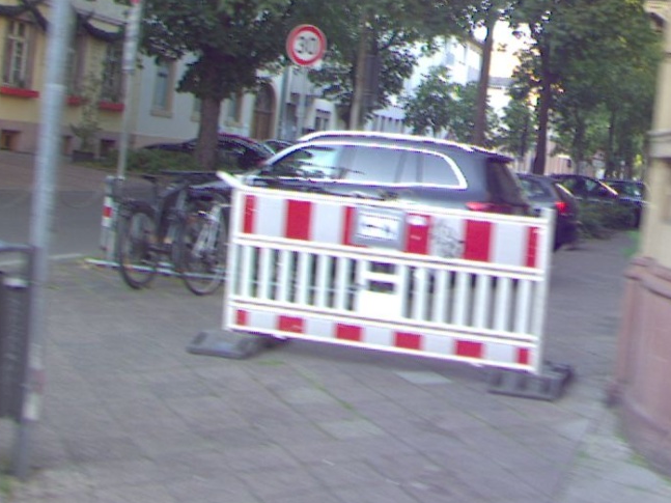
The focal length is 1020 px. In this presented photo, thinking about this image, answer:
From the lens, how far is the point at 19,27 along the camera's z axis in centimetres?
3103

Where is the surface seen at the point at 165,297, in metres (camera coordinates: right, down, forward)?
(-1.38, 0.35, 8.99)

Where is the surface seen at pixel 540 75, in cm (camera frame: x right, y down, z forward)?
(826, -682, 4006)

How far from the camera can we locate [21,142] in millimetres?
31644

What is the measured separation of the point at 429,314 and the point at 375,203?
46.5 inches

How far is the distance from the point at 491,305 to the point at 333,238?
11.9 feet

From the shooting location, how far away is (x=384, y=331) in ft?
21.6

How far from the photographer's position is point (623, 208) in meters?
30.9

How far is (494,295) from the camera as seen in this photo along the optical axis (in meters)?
10.6

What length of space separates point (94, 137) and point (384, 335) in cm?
2449

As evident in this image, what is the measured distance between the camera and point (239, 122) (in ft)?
145

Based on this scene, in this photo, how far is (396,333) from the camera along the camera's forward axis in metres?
6.55

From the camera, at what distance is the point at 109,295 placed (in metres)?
8.94

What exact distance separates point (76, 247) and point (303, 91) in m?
36.2

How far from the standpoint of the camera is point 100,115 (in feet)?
114

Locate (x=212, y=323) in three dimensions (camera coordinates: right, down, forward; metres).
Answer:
(-0.88, 0.50, 7.88)

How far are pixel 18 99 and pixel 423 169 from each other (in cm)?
2229
